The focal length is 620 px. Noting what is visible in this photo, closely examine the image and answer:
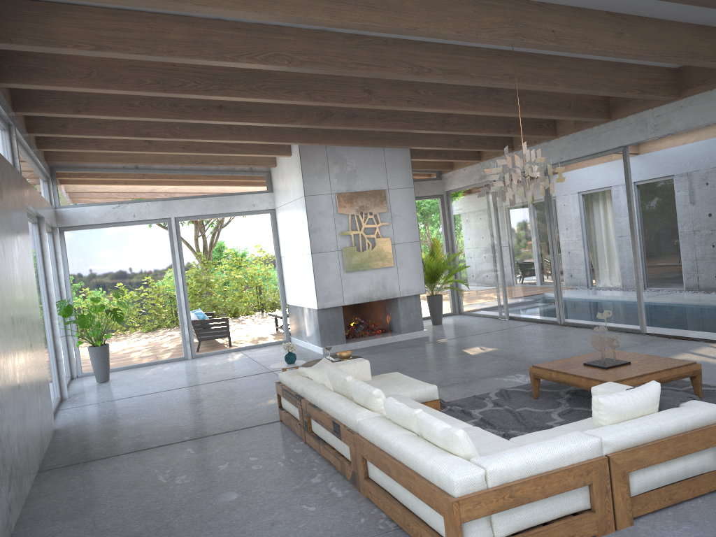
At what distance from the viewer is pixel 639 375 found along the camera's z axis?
5.34m

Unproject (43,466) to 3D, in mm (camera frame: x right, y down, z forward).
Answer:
(-2978, 1874, 5861)

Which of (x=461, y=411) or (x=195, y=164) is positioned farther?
(x=195, y=164)

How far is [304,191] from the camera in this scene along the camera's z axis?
10351mm

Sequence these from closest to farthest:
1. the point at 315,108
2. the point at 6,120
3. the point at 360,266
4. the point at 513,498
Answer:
the point at 513,498 → the point at 6,120 → the point at 315,108 → the point at 360,266

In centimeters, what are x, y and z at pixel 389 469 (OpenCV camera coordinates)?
(19, 123, 378)

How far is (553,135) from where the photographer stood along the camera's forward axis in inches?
394

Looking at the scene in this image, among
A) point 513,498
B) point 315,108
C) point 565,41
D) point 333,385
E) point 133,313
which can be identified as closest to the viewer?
point 513,498

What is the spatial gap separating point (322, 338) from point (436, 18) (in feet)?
20.9

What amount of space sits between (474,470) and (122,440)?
15.0 ft

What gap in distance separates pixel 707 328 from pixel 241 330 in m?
8.01

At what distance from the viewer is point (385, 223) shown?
10836 millimetres

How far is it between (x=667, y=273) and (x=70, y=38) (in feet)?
41.5

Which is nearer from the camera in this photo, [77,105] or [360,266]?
[77,105]

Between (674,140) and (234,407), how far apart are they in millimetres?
10913

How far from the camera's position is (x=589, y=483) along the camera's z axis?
3353mm

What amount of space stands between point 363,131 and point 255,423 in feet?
17.6

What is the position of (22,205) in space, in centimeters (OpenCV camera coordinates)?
(-374, -70, 691)

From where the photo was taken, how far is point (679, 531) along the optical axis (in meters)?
3.34

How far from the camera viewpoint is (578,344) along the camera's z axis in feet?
28.9

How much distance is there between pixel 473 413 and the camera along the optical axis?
19.2ft

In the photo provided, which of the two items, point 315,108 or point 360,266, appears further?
point 360,266

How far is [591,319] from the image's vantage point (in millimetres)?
10033
